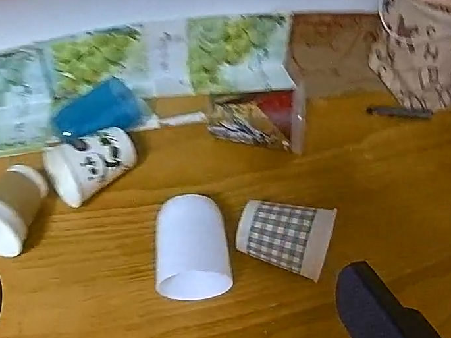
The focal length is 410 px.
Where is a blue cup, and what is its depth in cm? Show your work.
Position in the image: (96, 109)
Edges: (51, 119), (141, 99)
Apparent size = √((141 - 51)² + (119 - 99)²) = 92 px
Physical size ≈ 11.5 cm
Distance from the camera = focal length × physical size / apparent size = 410 × 11.5 / 92 = 51.2 cm
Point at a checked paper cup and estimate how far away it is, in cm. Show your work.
Position in the image: (287, 237)
Edges: (275, 266), (292, 204)
Apparent size = √((292 - 275)² + (266 - 204)²) = 64 px
Physical size ≈ 6.0 cm
Distance from the camera = focal length × physical size / apparent size = 410 × 6.0 / 64 = 38.4 cm
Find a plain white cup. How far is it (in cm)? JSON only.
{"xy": [191, 247], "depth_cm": 35.1}
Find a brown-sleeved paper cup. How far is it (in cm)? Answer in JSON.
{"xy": [4, 214], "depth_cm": 37.7}
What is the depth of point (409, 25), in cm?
48.7
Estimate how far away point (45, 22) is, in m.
0.513
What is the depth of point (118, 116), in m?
0.492
